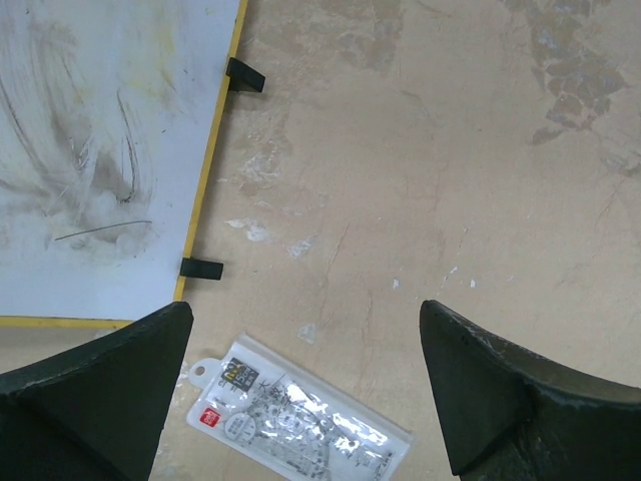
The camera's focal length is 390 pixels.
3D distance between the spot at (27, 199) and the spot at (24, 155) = 1 in
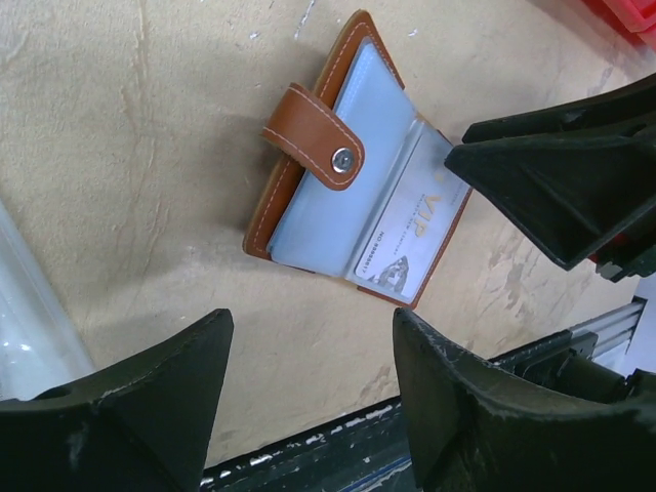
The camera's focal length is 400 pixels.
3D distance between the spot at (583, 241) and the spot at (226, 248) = 6 in
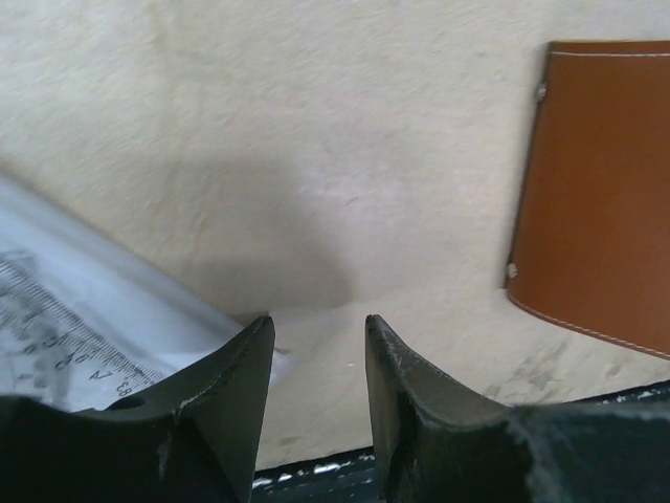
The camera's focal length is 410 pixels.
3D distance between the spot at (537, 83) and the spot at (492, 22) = 1 in
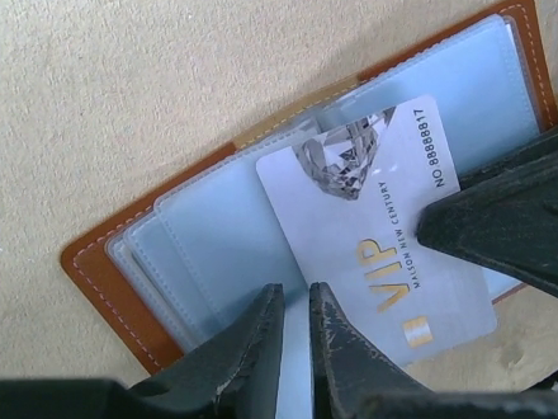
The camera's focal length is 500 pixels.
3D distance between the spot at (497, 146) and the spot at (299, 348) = 4 in
